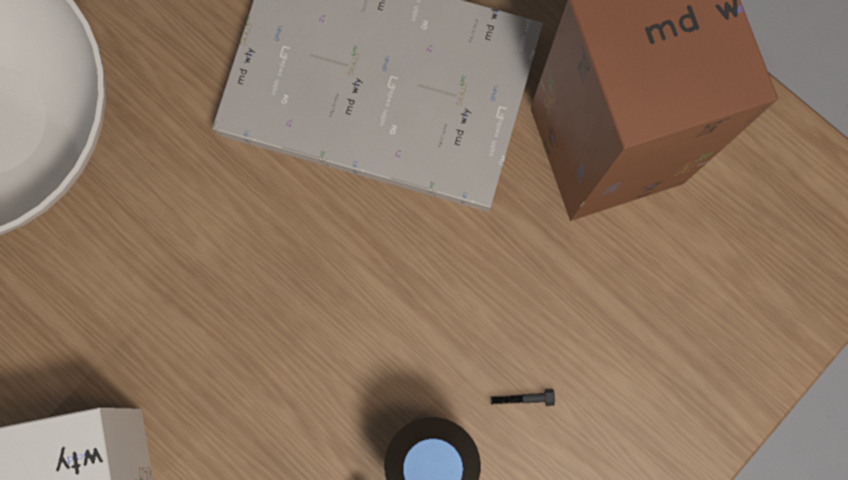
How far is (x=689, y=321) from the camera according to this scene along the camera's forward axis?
0.729 metres

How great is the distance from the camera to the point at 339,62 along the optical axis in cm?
73.7

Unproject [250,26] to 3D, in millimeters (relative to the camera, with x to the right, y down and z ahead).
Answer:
(-110, -136, 740)

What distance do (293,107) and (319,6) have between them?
0.223 feet

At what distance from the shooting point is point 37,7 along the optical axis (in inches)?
28.65

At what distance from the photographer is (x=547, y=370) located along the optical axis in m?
0.725

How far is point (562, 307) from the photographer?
2.397 feet

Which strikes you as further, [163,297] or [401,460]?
[163,297]

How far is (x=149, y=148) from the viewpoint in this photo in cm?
74.6

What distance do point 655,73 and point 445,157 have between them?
20.8 cm

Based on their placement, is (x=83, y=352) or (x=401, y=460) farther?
(x=83, y=352)

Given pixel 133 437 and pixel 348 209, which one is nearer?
pixel 133 437

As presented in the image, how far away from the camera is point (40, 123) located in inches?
29.30

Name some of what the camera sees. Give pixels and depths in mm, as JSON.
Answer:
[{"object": "bolt", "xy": [526, 398], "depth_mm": 715}, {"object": "book", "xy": [383, 89], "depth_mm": 734}]

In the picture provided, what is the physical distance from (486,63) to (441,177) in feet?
0.259

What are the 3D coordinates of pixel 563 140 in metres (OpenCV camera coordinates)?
(0.081, -0.058, 0.674)

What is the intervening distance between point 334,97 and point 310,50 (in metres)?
0.034

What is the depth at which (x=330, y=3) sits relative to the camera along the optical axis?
74.3cm
